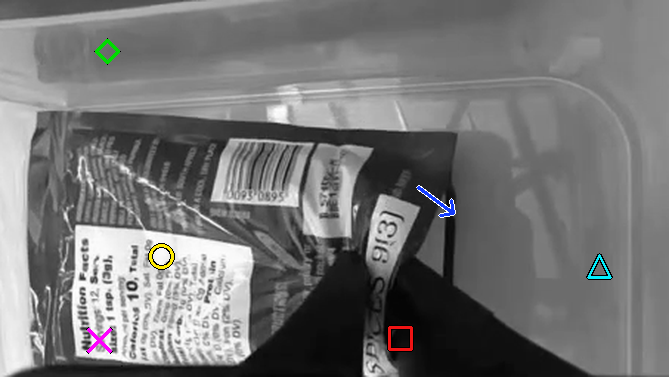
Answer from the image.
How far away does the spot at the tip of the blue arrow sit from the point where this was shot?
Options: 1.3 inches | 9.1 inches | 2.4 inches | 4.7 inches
4.7 inches

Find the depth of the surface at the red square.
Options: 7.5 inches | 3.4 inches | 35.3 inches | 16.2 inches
3.4 inches

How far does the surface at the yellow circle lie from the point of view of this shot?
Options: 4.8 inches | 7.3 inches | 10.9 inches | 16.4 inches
4.8 inches

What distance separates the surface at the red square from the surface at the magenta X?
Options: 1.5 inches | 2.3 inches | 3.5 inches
3.5 inches

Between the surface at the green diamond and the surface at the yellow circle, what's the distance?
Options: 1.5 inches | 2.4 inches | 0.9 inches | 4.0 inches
2.4 inches

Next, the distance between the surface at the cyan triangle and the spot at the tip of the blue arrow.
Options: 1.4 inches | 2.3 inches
1.4 inches

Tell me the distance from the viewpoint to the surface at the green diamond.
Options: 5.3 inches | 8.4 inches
5.3 inches

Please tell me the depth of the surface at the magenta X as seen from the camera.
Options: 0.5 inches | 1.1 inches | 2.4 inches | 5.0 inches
5.0 inches

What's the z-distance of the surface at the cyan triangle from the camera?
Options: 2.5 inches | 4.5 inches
4.5 inches

